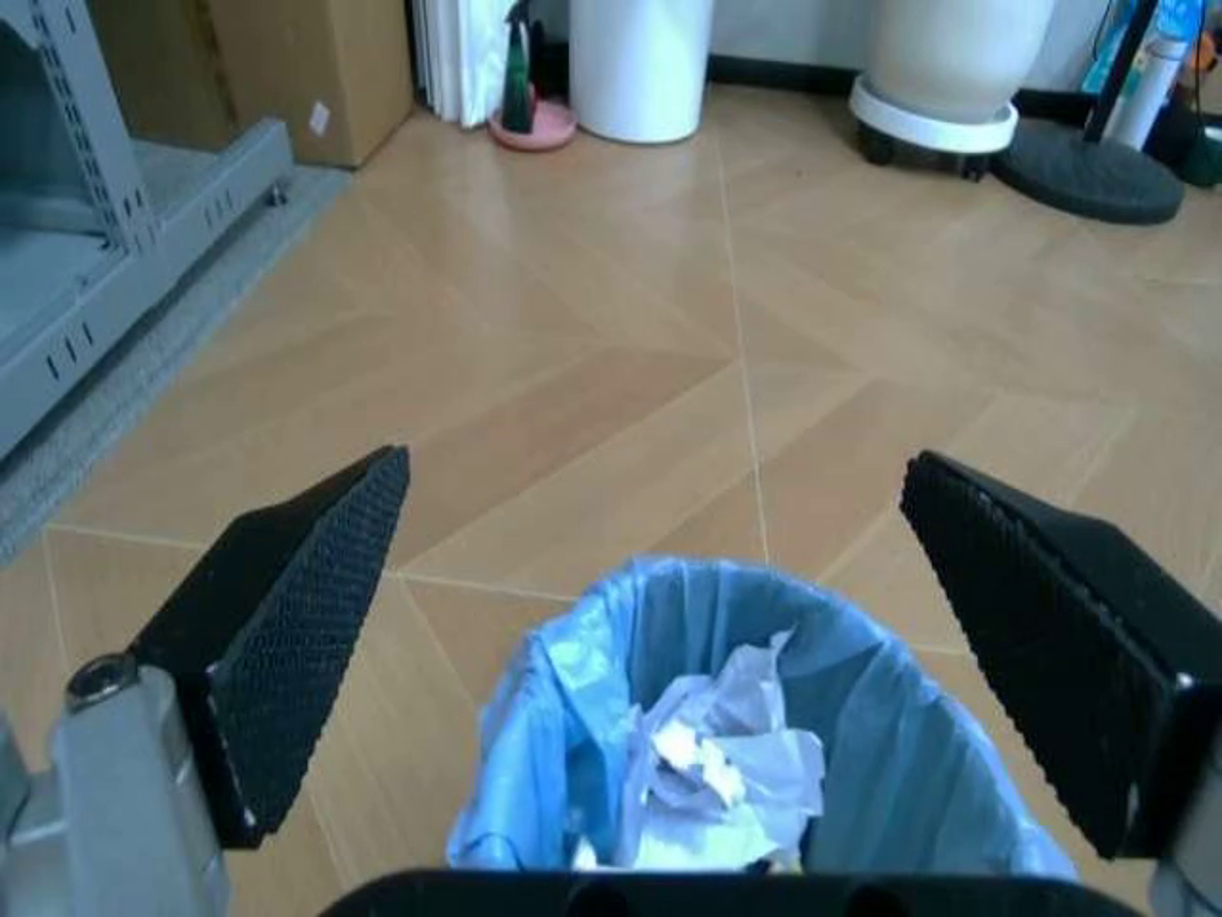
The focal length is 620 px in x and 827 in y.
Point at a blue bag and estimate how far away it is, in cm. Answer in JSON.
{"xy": [919, 791], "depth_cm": 30.9}
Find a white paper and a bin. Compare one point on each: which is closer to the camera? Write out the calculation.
White paper: at (722, 788), depth ≈ 30.4 cm
Bin: at (638, 52), depth ≈ 142.6 cm
Compare the depths: 30.4 < 142.6
Closer to the camera: white paper
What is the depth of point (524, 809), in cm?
26.8
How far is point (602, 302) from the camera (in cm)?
104.9
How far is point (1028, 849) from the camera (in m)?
0.260
